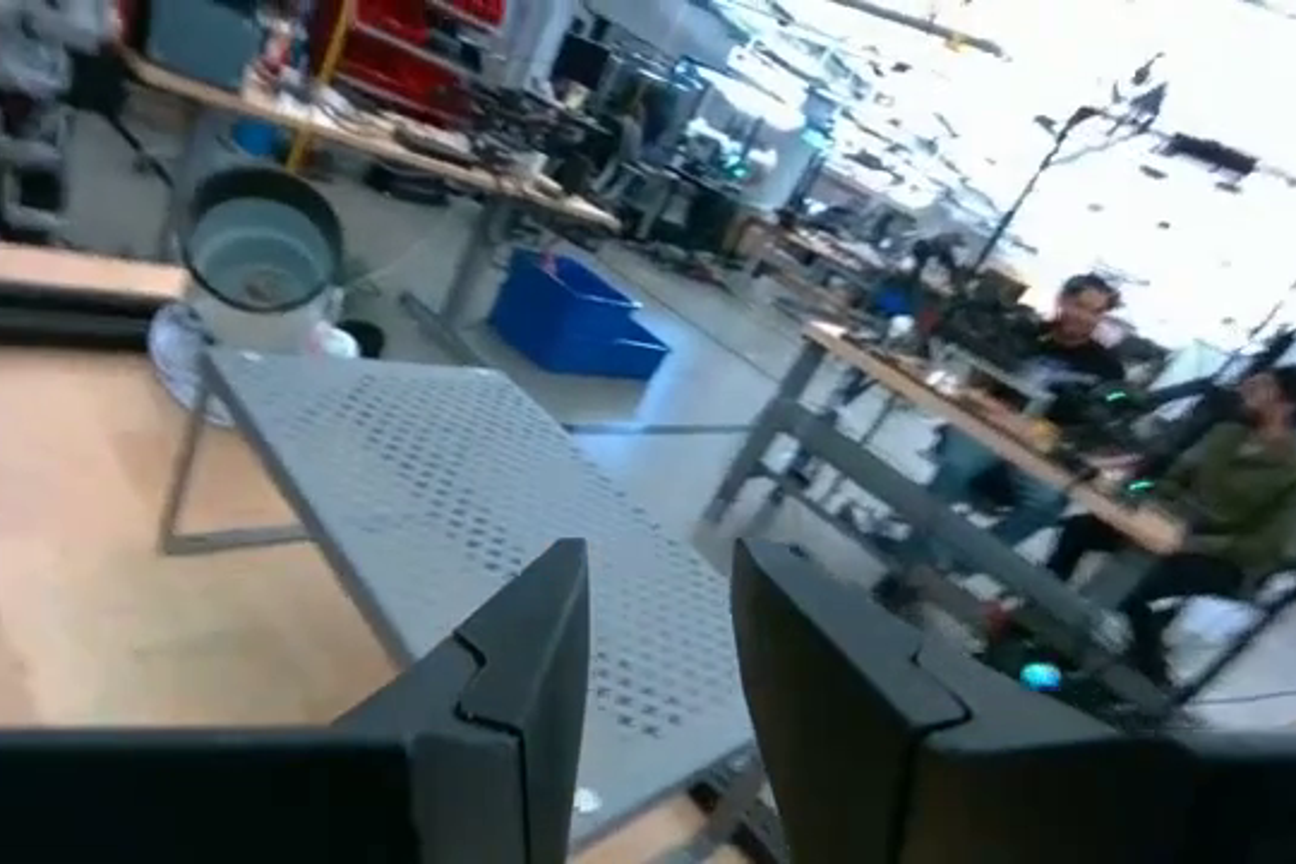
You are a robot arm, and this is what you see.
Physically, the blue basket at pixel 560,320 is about 0.842 metres in length.
